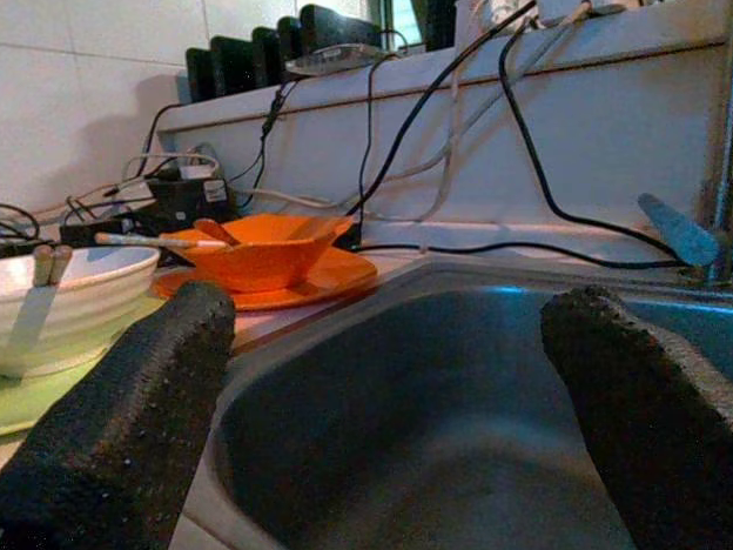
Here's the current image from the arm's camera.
how far away is the spot at (230, 169) from the camera in this shot
(in mm) -> 807
From this vantage point, how far off is the spot at (324, 243) (mm)? -> 447
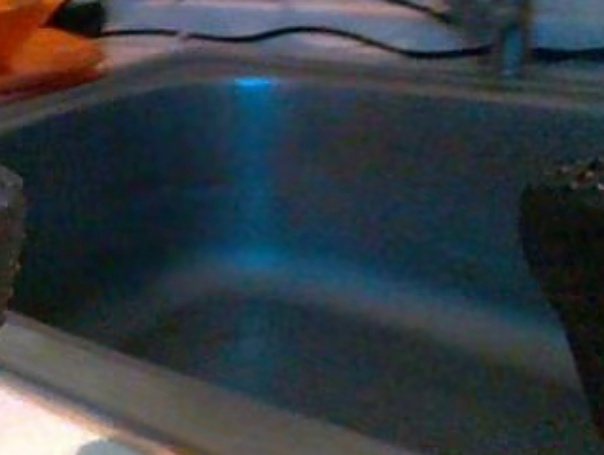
how far away is the spot at (36, 63) from the camera in this shot
(in mm) -> 561
From this vantage point, how far off is the spot at (2, 16) (mm)? -> 502
